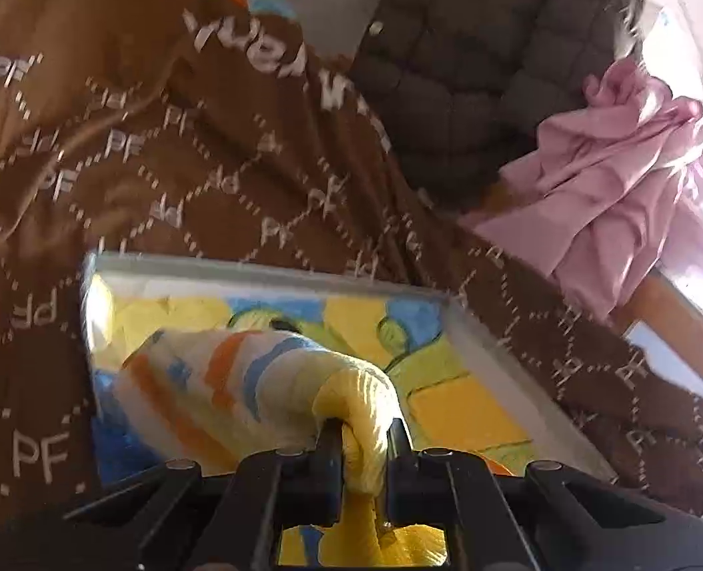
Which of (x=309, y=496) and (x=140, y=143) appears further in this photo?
(x=140, y=143)

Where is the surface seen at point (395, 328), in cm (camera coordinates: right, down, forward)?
(4.1, 3.9, 45.7)

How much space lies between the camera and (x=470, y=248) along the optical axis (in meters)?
0.582

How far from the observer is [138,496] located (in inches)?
3.21

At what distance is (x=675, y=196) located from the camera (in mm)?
564

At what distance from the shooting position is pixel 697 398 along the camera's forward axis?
0.404m

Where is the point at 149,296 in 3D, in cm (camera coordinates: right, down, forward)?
(-14.0, 0.6, 32.8)

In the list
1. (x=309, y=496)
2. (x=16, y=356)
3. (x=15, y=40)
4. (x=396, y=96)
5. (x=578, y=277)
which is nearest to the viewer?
(x=309, y=496)

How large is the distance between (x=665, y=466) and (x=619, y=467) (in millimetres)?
52

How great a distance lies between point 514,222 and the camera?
0.588 m

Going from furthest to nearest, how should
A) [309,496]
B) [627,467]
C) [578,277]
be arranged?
[578,277]
[627,467]
[309,496]

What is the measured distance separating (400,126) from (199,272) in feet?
1.701

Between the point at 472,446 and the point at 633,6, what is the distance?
788 millimetres

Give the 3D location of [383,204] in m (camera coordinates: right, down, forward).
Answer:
(0.036, -0.091, 0.561)

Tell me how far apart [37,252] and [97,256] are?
51 mm

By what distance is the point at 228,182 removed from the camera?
44.6 centimetres

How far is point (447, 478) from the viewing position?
3.63 inches

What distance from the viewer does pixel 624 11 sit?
25.63 inches

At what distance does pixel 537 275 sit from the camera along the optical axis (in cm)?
54.3

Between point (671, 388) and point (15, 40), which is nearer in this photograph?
point (15, 40)

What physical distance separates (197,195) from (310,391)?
32.4 cm

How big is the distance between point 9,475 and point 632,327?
67.4cm

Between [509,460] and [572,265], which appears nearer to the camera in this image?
[509,460]
